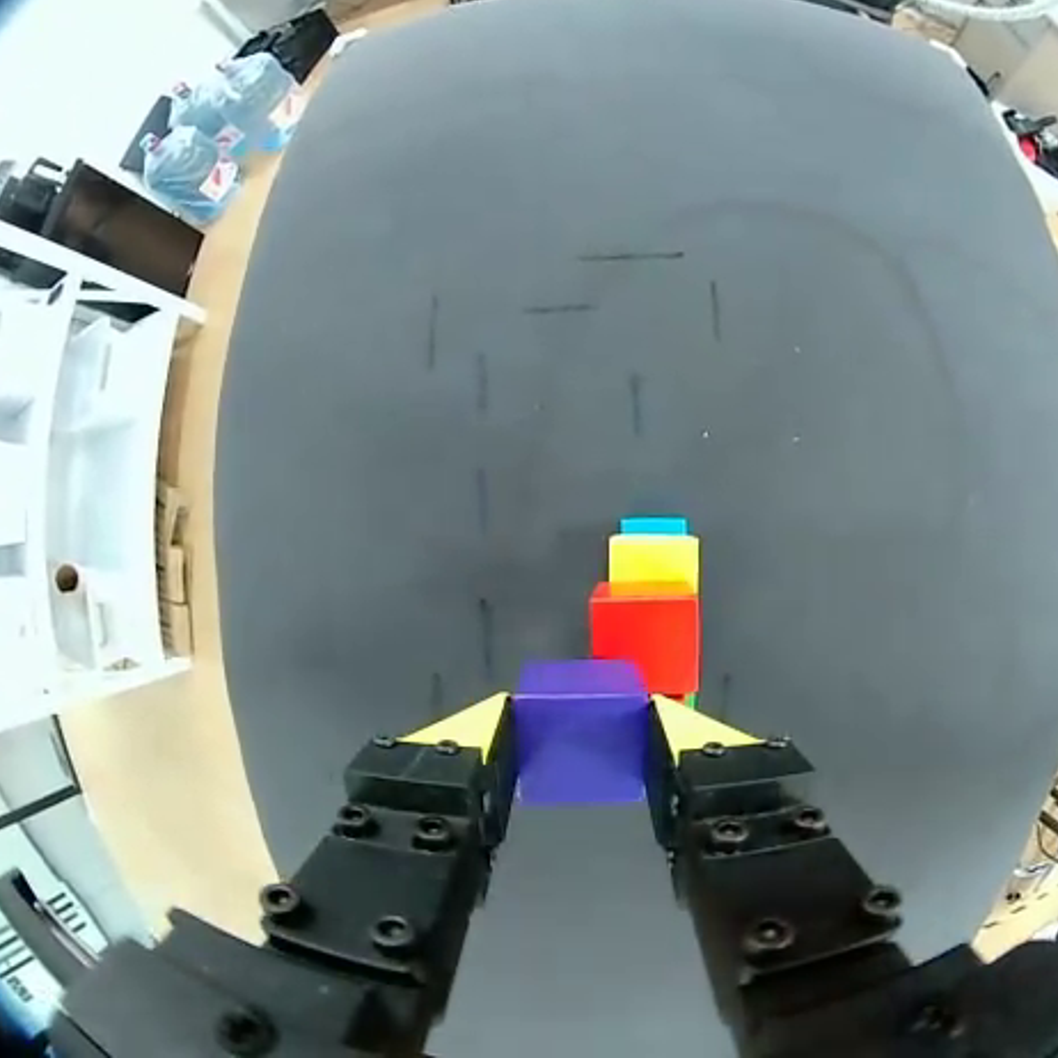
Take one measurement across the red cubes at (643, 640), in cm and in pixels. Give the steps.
Physical size: about 3.0 cm
Endpoints: (591, 640), (699, 640)
Size in pixels = 699 - 591 = 108 px
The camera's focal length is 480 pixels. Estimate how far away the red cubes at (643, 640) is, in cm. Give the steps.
Distance = focal length * physical size / size in pixels = 480 * 3.0 / 108 = 13.3 cm
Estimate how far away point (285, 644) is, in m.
0.272
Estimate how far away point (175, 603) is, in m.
1.046
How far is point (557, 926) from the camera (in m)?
0.253
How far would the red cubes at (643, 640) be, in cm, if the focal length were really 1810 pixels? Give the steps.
Distance = focal length * physical size / size in pixels = 1810 * 3.0 / 108 = 50.3 cm
